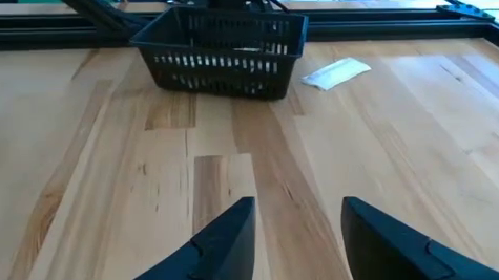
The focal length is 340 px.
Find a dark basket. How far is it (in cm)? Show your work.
Location: (224, 52)
Edge pixels: (136, 46), (298, 58)
Size in the image = √((298 - 136)² + (58 - 46)²) = 162 px
Physical size ≈ 14.7 cm
Distance = focal length · physical size / size in the image = 340 · 14.7 / 162 = 30.9 cm
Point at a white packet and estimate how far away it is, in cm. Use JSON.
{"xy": [347, 67], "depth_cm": 39.7}
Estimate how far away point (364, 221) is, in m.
0.09
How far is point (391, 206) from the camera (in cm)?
23.4
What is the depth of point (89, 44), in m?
0.42
